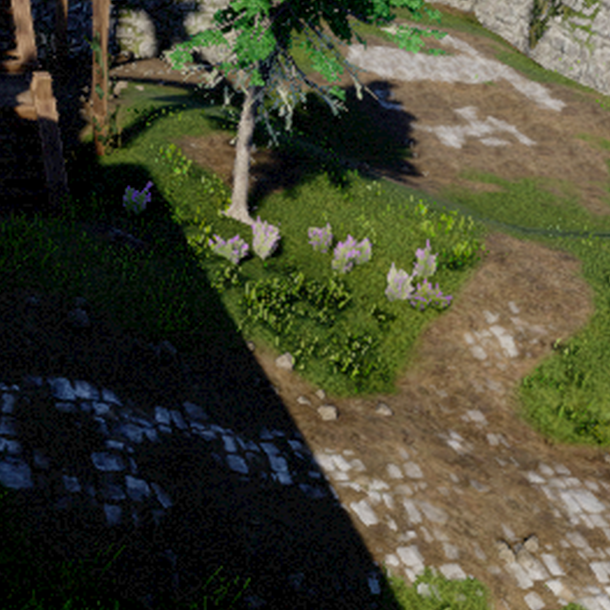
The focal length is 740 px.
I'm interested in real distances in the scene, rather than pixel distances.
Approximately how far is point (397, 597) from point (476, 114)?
22.7m

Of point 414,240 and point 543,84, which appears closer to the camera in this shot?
point 414,240

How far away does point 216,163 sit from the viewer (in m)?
19.2

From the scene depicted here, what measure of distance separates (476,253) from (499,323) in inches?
89.4

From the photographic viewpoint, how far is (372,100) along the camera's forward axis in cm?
2782

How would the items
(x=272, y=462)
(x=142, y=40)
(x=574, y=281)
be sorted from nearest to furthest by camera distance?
(x=272, y=462) < (x=574, y=281) < (x=142, y=40)

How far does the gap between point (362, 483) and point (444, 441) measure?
207cm

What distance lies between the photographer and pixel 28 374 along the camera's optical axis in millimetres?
8744

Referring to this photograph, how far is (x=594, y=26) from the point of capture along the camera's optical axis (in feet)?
116

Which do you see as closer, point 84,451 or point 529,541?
point 84,451

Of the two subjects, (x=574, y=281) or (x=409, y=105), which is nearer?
(x=574, y=281)

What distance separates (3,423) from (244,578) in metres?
3.18

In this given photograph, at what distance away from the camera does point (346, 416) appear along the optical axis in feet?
38.0

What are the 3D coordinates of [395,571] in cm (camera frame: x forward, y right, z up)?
(897, 114, -337)

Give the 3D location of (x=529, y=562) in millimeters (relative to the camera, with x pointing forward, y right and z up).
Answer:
(9726, 2985, -3474)

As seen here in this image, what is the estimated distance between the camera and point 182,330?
37.2 ft

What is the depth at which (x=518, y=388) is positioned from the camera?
1348 centimetres

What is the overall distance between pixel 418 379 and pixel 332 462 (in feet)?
11.1

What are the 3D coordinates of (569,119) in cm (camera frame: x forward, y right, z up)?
(2916, 896, 589)

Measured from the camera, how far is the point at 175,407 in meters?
9.75

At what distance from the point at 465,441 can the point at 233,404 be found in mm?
3888

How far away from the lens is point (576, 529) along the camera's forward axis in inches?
421

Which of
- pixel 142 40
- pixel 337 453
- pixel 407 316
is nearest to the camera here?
pixel 337 453
